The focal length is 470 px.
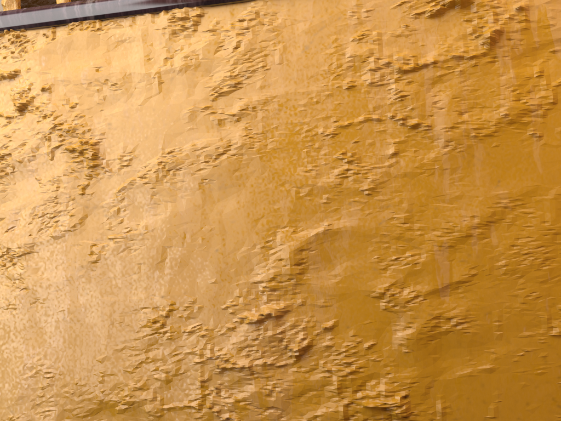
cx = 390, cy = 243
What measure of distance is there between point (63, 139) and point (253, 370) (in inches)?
26.5

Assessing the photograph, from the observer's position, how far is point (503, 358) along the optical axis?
0.95m

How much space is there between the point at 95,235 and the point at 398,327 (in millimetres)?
698

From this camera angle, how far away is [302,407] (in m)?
0.98

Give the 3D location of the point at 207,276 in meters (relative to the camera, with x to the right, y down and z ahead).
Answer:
(-0.40, 0.07, 1.00)

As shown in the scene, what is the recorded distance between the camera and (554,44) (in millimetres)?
954

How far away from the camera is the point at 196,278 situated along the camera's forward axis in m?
1.01

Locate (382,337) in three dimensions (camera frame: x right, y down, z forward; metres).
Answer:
(-0.02, 0.19, 0.97)

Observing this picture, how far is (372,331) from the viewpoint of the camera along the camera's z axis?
0.97m

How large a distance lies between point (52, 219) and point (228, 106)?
1.52 ft

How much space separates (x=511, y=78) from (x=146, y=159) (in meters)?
0.80

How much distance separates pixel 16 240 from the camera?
1.04 meters

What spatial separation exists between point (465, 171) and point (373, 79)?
275 millimetres

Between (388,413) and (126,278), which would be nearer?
(388,413)

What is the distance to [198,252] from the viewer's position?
1.01 metres

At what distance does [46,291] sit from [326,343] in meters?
0.64

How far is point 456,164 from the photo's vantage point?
0.96 meters

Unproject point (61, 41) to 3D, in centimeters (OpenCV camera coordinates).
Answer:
(-75, -45, 104)

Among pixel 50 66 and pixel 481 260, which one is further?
pixel 50 66

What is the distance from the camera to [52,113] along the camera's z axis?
104 centimetres

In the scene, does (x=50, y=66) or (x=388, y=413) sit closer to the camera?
(x=388, y=413)
